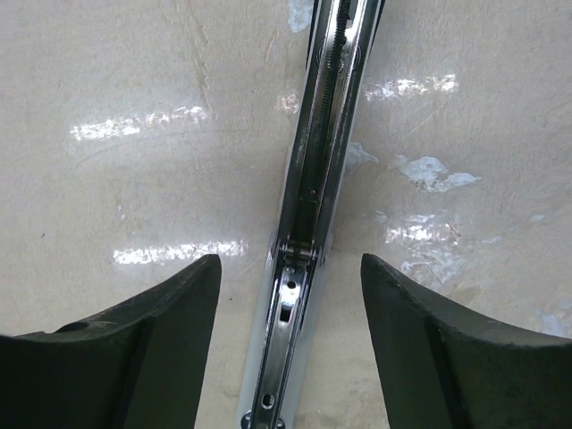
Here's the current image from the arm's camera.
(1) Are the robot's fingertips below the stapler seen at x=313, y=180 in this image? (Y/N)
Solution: Y.
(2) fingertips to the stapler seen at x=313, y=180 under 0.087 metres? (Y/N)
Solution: Y.
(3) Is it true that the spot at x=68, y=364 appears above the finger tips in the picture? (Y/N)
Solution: N.
